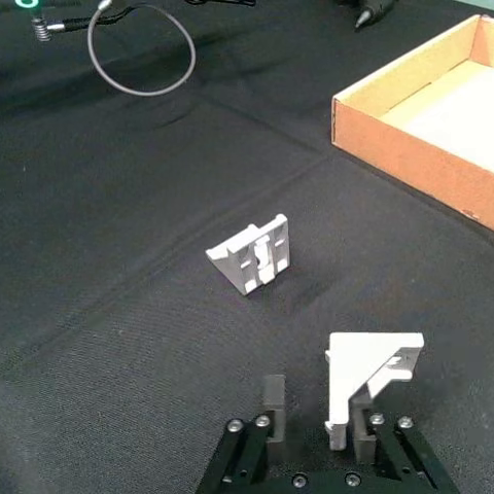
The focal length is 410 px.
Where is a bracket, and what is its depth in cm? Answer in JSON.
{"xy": [250, 257], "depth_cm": 21.1}
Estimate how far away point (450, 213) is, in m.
0.26
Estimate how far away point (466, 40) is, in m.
0.38
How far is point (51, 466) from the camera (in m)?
0.18
